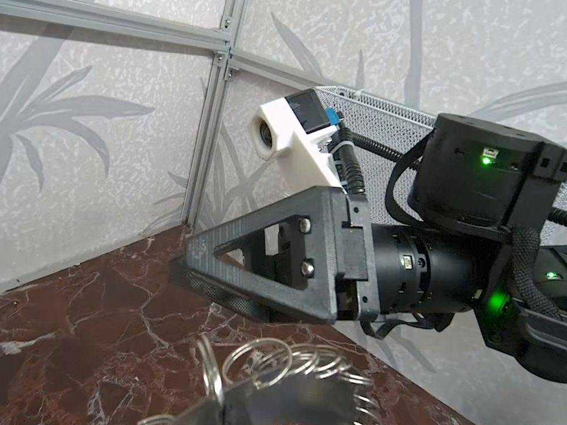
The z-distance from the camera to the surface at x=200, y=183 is 0.869 m.
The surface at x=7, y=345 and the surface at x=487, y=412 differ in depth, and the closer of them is the surface at x=7, y=345.
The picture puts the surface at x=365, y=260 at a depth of 0.211 m.
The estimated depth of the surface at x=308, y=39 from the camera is 0.704 m.
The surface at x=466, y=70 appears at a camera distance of 0.609 m.
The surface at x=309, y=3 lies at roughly 0.690 m from the camera.
